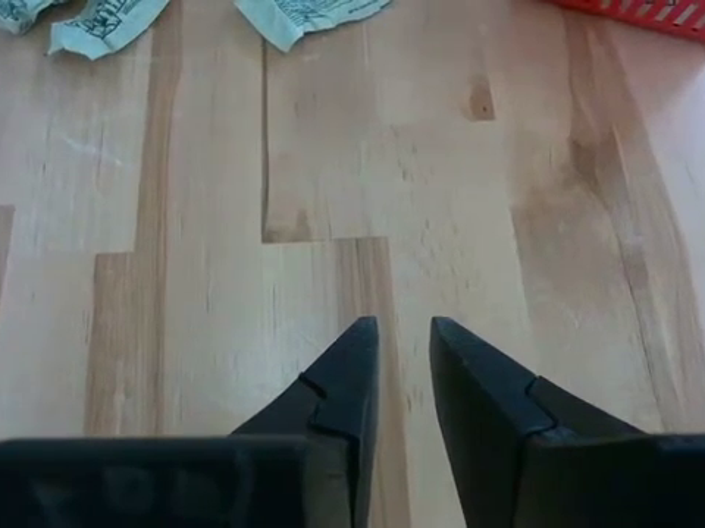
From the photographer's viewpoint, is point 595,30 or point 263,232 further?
point 595,30

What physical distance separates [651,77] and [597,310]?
98mm

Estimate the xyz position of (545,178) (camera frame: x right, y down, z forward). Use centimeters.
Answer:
(6.9, -3.1, 17.0)

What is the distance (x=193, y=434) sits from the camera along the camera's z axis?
0.15 metres

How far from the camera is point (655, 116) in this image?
6.92 inches

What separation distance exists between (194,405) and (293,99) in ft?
0.37

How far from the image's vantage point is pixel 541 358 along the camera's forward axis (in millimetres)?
151

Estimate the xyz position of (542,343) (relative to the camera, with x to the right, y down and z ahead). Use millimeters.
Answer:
(61, 26, 153)

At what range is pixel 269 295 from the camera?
0.523 ft

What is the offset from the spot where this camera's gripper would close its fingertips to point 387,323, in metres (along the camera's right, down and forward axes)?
(-0.003, 0.001, 0.047)

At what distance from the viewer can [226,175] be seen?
17.2 cm

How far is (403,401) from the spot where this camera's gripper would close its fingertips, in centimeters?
4.7

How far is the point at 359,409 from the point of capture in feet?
0.22

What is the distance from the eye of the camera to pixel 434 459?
0.471 ft

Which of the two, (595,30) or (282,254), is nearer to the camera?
(282,254)

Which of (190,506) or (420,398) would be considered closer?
(190,506)

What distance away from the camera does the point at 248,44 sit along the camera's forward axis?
0.617ft

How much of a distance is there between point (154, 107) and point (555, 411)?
17.4 centimetres

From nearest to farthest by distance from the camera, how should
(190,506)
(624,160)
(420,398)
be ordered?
(190,506) → (420,398) → (624,160)

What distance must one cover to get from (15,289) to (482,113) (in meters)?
0.17

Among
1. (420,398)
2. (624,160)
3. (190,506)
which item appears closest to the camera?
(190,506)

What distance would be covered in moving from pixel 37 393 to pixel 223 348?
2.33 inches

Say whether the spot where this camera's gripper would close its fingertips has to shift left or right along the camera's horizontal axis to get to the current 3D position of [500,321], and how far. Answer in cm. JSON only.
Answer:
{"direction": "right", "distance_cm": 3.4}

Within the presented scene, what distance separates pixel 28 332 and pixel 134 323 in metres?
0.03

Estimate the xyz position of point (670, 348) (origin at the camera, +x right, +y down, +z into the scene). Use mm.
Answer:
(103, 27, 151)

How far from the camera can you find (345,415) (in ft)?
0.21

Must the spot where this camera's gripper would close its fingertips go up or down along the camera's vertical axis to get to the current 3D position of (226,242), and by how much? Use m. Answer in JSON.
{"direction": "up", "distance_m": 0.025}
